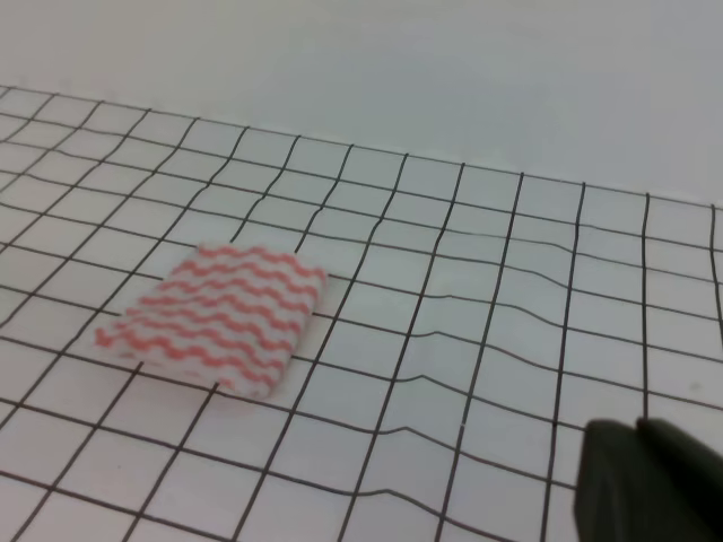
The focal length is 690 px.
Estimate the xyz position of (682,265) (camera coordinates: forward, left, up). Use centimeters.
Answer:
(47.8, -23.0, 1.8)

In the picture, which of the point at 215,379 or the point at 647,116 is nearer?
the point at 215,379

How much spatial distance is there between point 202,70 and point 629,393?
405 millimetres

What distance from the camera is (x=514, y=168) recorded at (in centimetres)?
54.7

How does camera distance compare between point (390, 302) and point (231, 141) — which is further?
point (231, 141)

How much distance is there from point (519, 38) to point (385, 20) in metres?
0.09

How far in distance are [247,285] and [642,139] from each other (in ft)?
1.00

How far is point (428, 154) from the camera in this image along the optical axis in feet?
1.83

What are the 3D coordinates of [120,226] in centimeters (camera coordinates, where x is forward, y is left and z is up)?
(47.8, 15.8, 4.5)

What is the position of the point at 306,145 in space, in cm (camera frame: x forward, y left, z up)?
(56.6, 3.5, 12.1)

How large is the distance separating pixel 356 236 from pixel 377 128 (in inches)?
4.69

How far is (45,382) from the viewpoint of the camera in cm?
37.4

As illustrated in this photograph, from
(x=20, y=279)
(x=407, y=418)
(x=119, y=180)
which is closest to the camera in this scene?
(x=407, y=418)

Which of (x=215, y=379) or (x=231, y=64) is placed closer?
(x=215, y=379)

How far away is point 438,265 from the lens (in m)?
0.47

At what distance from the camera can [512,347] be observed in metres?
0.41

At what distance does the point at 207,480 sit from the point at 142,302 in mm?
129

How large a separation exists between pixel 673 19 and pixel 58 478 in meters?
0.45

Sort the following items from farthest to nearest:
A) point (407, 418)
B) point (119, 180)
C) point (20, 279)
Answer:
point (119, 180) → point (20, 279) → point (407, 418)

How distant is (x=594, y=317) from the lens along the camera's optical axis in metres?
0.44

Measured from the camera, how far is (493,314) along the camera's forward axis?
0.43 m

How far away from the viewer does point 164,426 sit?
0.36m

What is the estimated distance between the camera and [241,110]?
0.58 metres
